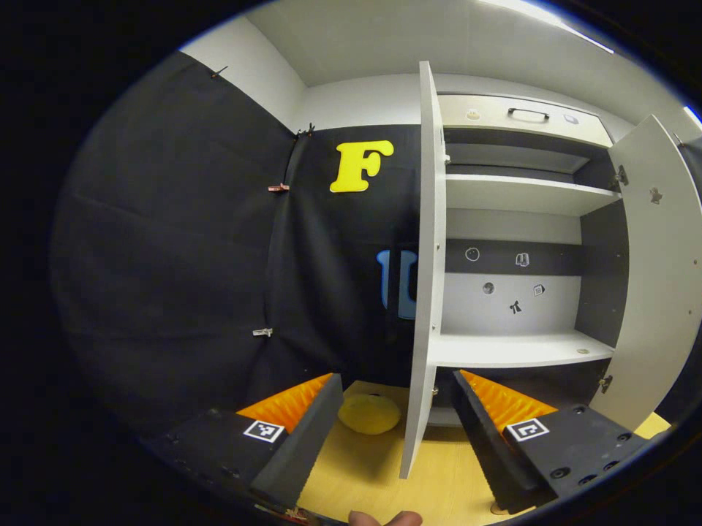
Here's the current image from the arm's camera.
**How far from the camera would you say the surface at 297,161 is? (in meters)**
It's roughly 1.133 m from the lens.

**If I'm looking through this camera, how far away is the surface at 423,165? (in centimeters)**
22.4 cm or so.

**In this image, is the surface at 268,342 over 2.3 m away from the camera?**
Nope

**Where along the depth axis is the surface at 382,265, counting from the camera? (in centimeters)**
It's roughly 99.3 cm from the lens.

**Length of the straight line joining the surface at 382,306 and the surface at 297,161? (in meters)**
approx 0.947 m

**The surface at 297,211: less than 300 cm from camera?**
Yep

